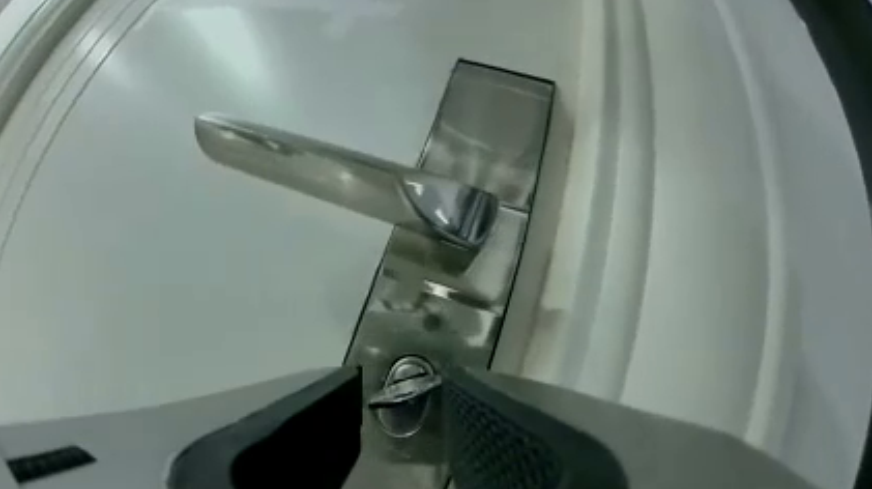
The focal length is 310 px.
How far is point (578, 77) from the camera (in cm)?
18.3
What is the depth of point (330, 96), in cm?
20.6
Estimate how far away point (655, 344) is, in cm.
10.0
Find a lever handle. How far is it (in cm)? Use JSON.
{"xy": [454, 212], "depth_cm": 10.1}
